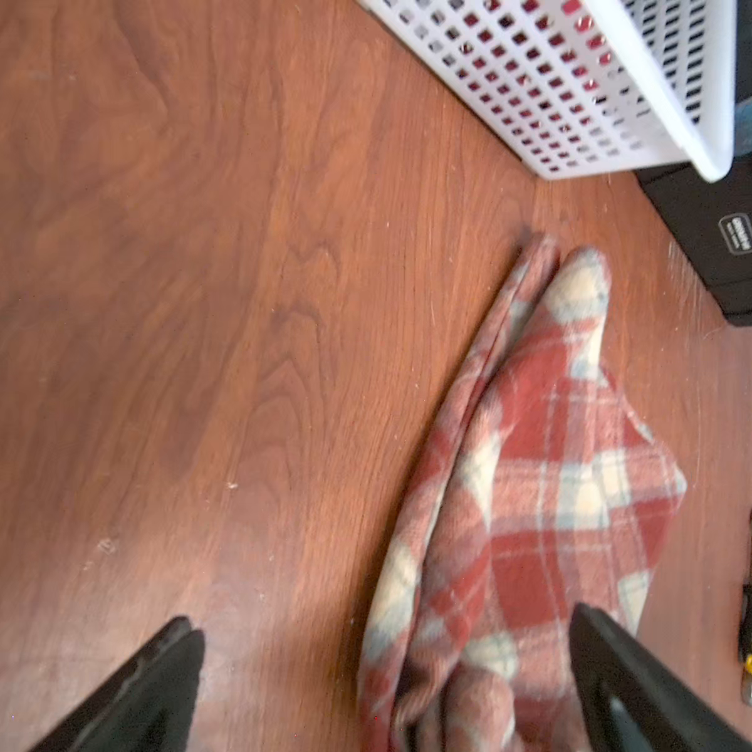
To point the jaws dead-on at the basket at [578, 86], how much should they move horizontally and vertically in the gripper's frame?
(a) 97 millimeters left; 120 millimeters up
(b) 97 millimeters right; 120 millimeters up
(c) 97 millimeters left; 120 millimeters down
(d) 97 millimeters right; 120 millimeters down
b
What forward advance puts the fingertips level with the plaid skirt?
(a) 242 millimeters
(b) 581 millimeters
(c) 375 millimeters
(d) 156 millimeters
d
What's the lateral misalignment of the plaid skirt relative to the jaws?
(a) 101 millimeters left
(b) 101 millimeters right
b
What's the camera depth reading for the basket?
(a) 112 millimeters
(b) 219 millimeters
b
